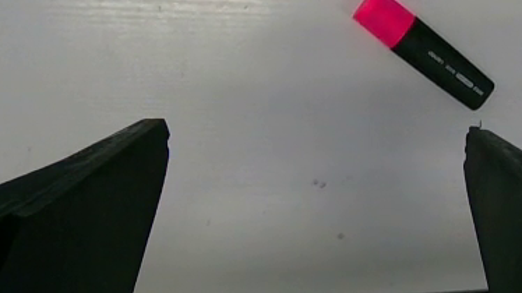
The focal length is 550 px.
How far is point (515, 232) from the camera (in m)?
0.105
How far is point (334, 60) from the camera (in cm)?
36.1
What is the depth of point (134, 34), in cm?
34.5
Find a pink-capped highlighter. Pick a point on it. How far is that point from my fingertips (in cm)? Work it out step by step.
Where the fingertips would meet: at (312, 136), depth ≈ 14.9 cm
Pink-capped highlighter: at (398, 28), depth ≈ 34.8 cm
Forward = object depth − fingertip depth = 34.8 − 14.9 = 19.9 cm
Right of the fingertips ≈ 4.6 cm
Down from the fingertips ≈ -4.6 cm
Distance = √(forward² + right² + down²) = √(19.9² + 4.6² + (-4.6)²) = 20.9 cm
